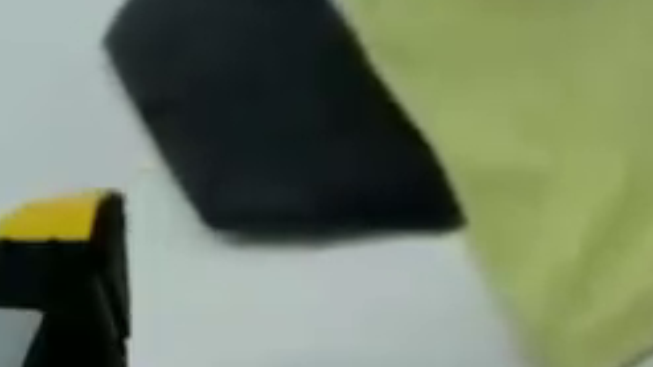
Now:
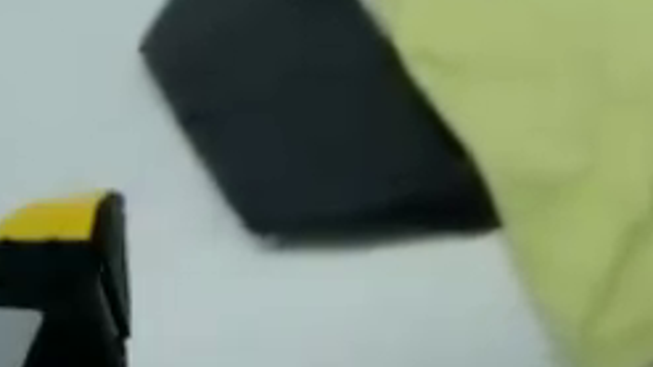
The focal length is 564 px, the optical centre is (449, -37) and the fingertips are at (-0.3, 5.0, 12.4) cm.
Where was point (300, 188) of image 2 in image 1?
[261, 183]
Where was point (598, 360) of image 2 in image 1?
[568, 362]
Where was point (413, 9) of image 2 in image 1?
[378, 2]
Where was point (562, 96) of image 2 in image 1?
[528, 92]
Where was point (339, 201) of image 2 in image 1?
[301, 197]
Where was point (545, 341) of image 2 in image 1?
[514, 342]
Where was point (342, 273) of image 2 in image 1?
[305, 269]
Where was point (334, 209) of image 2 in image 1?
[295, 205]
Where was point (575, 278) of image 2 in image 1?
[542, 278]
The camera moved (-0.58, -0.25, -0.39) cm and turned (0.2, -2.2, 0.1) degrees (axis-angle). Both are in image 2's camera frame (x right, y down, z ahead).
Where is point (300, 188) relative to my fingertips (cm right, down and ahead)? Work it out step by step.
Same point in image 1: (261, 183)
Lens distortion: too large to triangulate
Depth ~ 18.2 cm
Right of the camera ~ -5.3 cm
Down from the camera ~ 7.9 cm
Offset = (right, down, depth) - fingertips = (-5.3, 7.9, 18.2) - (-0.3, 5.0, 12.4) = (-5.0, 2.9, 5.8) cm
Would the fingertips close on that exact spot? no
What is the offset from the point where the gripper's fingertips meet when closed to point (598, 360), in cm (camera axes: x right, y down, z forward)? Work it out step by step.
Same point in image 1: (568, 362)
Lens distortion: too large to triangulate
Depth ~ 13.6 cm
Right of the camera ~ 4.5 cm
Down from the camera ~ 12.1 cm
Offset = (right, down, depth) - fingertips = (4.5, 12.1, 13.6) - (-0.3, 5.0, 12.4) = (4.8, 7.1, 1.2) cm
Would the fingertips close on that exact spot? no
